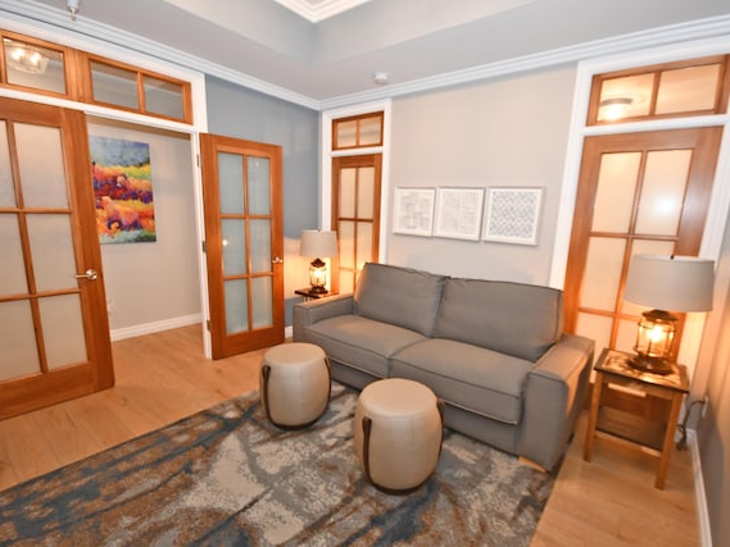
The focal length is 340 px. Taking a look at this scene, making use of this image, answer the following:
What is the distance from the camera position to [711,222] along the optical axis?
190 cm

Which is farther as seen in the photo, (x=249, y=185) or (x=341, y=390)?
(x=249, y=185)

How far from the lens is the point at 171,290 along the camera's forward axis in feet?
13.6

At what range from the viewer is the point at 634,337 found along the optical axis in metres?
2.24

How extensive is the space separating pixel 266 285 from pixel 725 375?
3.50 metres

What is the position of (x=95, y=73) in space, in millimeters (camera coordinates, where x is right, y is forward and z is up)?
(-2164, 2875, 1616)

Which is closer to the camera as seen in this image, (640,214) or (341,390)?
(640,214)

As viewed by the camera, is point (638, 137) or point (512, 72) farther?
point (512, 72)

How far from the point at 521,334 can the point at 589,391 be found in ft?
2.46

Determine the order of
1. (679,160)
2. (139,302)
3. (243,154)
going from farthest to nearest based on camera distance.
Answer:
(139,302)
(243,154)
(679,160)

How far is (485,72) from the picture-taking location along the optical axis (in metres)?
2.60

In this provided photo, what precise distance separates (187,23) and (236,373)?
8.54ft

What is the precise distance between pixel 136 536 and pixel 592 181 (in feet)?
10.5

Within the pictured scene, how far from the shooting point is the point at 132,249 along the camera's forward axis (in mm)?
3816

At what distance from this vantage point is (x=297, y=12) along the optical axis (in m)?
2.59

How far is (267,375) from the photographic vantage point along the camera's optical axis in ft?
7.11

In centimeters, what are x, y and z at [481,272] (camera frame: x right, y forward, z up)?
(99, 282, 1)

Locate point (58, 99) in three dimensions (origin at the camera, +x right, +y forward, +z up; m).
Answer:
(-1.99, 2.34, 1.14)

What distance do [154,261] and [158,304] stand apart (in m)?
0.49

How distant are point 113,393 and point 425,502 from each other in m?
2.44

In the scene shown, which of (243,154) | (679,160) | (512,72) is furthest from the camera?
(243,154)

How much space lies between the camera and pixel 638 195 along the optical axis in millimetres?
2136

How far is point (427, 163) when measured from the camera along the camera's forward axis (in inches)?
120
